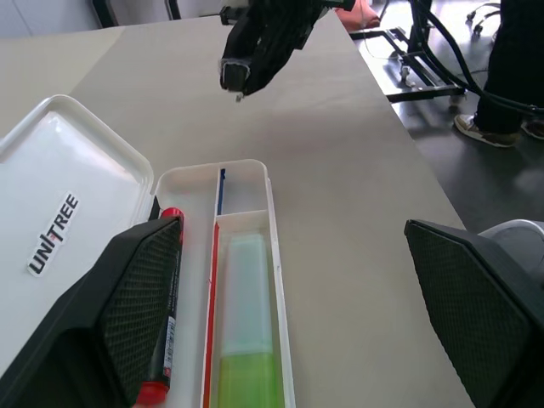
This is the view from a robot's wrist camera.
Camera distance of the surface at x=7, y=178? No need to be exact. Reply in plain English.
Roughly 17 centimeters.

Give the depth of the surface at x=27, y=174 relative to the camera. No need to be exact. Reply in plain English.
The depth is 18 centimeters.

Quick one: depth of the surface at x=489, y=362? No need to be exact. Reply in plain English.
It's about 7 centimeters away.

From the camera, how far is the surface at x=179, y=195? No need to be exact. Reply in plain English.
Roughly 28 centimeters from the viewpoint.

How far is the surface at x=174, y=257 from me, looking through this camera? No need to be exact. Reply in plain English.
Maybe 10 centimeters.

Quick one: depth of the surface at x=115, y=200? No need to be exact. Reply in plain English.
Roughly 23 centimeters.

